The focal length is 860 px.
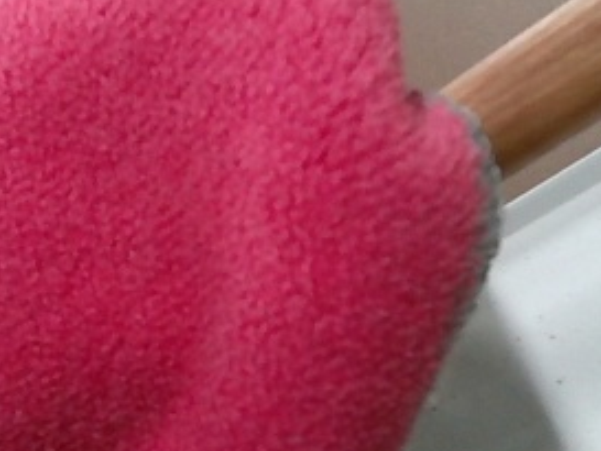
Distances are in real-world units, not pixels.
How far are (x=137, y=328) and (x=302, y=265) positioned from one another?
0.031 meters

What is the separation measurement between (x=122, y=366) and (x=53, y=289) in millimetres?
15

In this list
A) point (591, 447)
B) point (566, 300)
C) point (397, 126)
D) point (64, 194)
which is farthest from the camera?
point (566, 300)

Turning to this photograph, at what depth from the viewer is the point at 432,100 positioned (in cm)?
10.0

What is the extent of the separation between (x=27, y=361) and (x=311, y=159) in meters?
0.056

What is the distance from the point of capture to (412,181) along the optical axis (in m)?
0.094

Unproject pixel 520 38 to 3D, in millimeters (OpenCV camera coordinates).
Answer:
(27, -24, 111)

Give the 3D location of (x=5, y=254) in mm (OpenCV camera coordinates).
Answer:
(-44, 4, 123)

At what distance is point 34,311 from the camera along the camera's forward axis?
12.2 centimetres

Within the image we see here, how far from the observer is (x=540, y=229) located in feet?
0.751

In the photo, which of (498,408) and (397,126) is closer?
(397,126)

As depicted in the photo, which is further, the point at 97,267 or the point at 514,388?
the point at 514,388

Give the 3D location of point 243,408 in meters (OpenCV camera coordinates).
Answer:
(-0.008, 0.024, 0.111)

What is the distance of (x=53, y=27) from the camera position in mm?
117

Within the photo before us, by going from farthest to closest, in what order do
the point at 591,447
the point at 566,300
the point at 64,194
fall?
the point at 566,300 → the point at 591,447 → the point at 64,194

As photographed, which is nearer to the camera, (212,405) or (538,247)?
(212,405)

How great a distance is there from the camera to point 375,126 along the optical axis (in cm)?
9.5

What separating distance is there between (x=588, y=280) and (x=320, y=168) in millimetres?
133

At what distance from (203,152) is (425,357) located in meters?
0.037

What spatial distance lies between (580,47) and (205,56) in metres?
0.045

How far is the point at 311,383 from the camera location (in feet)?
0.343

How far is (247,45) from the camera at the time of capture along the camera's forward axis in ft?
0.330

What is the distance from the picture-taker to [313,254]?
0.100m
